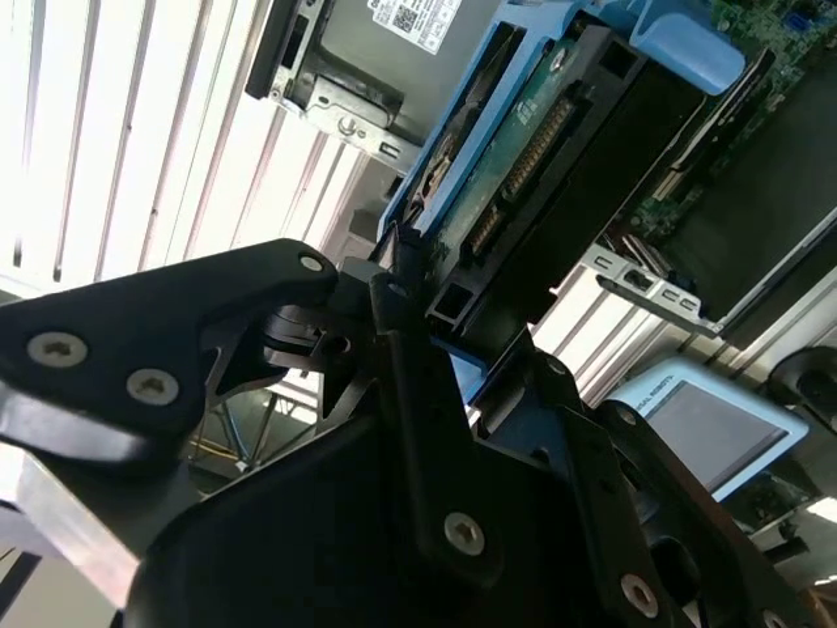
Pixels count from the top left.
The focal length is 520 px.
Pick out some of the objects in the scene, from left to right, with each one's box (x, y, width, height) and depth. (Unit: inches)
1. green circuit board: [430, 41, 145, 238], 4.7 in
2. blue tablet device: [609, 357, 199, 143], 23.6 in
3. green circuit board: [629, 0, 208, 243], 15.2 in

